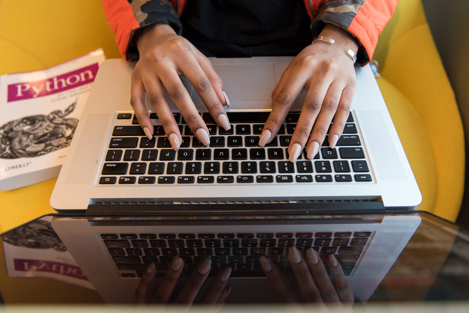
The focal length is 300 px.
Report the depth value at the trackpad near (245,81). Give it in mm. 385 millimetres
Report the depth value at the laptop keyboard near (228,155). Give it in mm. 320 millimetres
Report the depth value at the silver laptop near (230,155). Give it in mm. 321 millimetres
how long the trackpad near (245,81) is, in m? 0.106 metres
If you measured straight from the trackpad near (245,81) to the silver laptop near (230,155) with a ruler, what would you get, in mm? 116 millimetres
